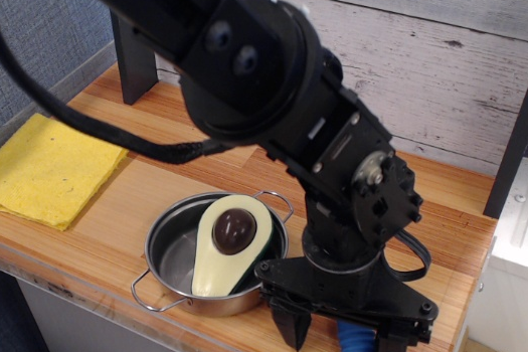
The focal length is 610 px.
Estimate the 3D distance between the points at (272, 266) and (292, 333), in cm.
4.8
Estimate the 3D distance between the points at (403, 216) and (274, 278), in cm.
9.5
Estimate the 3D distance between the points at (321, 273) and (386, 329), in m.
0.067
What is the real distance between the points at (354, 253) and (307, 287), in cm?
5.9
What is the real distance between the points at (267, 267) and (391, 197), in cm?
11.2
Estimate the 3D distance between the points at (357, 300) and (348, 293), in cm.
0.7
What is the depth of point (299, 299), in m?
0.358
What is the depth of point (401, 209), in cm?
27.5
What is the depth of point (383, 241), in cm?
28.3
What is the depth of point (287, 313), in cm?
35.5
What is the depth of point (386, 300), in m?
0.330
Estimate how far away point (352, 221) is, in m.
0.270
